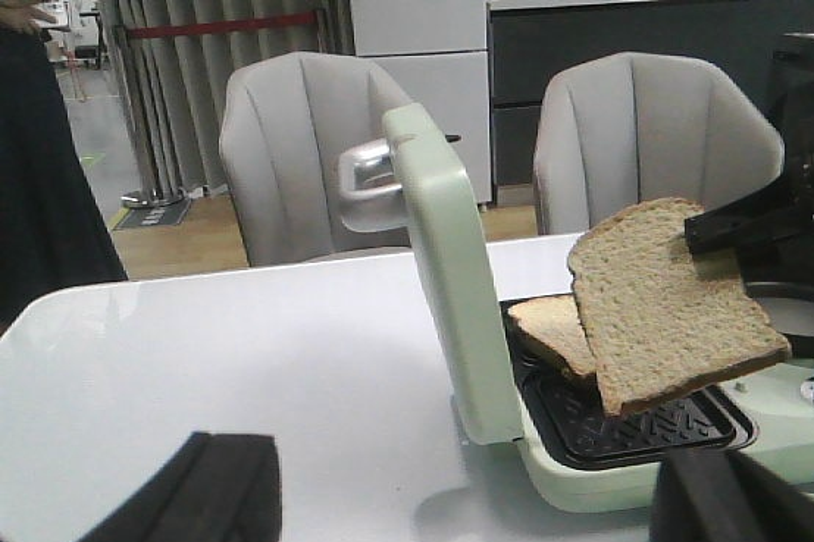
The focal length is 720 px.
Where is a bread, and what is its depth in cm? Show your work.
Position in the image: (673, 326)
Opposite edges: (584, 327), (738, 272)
Apparent size = √((738 - 584)² + (327 - 272)²) = 164 px
Actual size ≈ 9.7 cm
Depth = focal length · actual size / apparent size = 720 · 9.7 / 164 = 42.6 cm
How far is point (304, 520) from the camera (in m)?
0.491
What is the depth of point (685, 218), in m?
0.463
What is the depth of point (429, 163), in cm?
36.7
